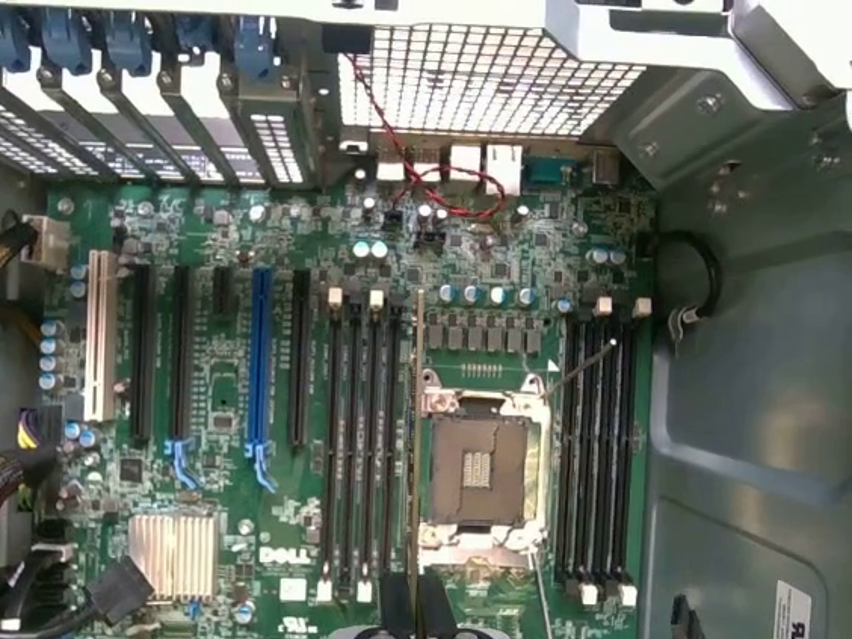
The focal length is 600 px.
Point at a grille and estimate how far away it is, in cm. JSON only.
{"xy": [444, 79], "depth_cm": 22.6}
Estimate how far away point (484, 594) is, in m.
0.32
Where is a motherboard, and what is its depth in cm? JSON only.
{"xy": [313, 393], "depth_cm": 31.6}
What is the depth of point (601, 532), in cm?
31.5
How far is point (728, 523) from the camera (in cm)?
24.8
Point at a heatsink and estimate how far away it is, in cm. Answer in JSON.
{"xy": [172, 547], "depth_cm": 30.9}
